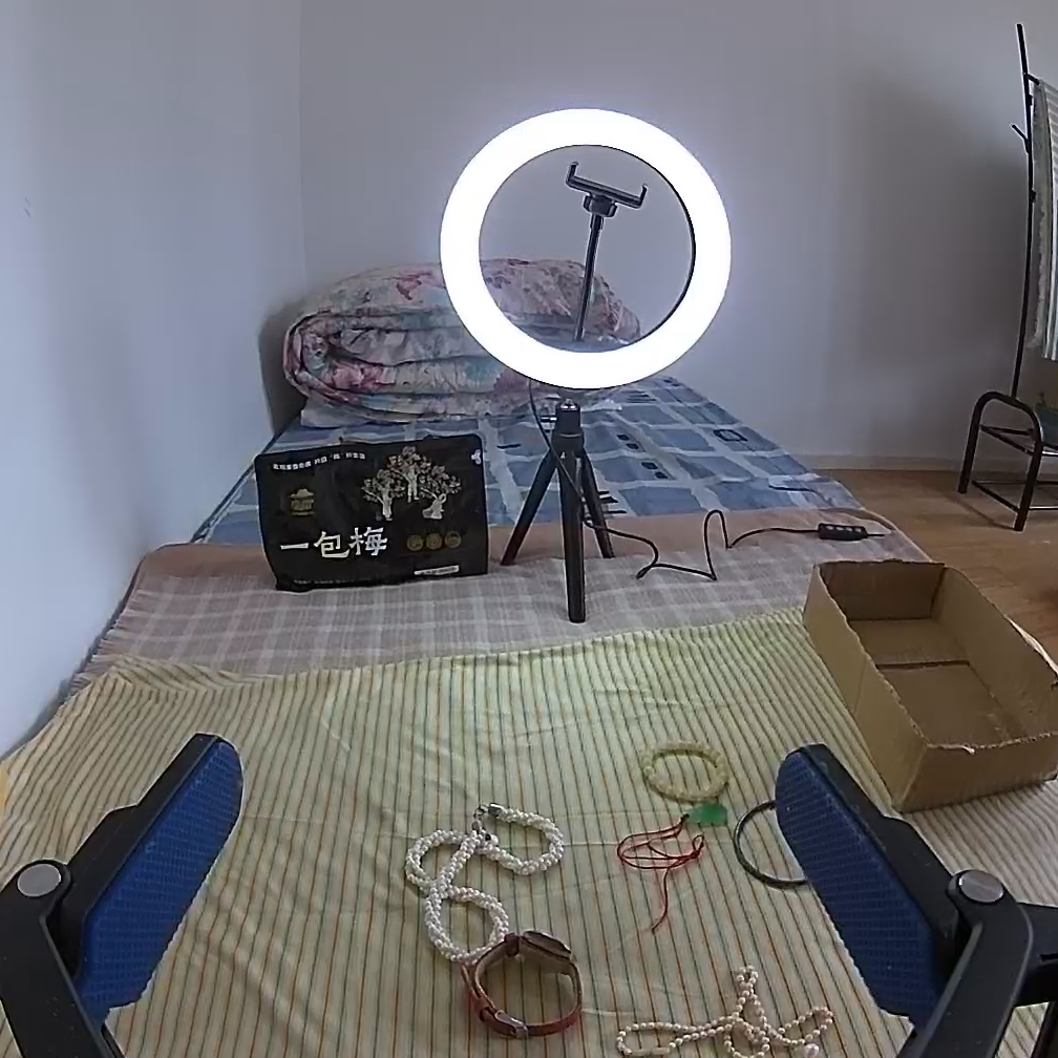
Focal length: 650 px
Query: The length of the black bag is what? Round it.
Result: 24 cm
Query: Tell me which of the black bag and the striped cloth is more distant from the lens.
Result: the black bag
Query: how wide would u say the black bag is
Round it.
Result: 15 cm
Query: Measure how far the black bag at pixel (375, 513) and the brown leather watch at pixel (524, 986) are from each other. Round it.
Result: 47 cm
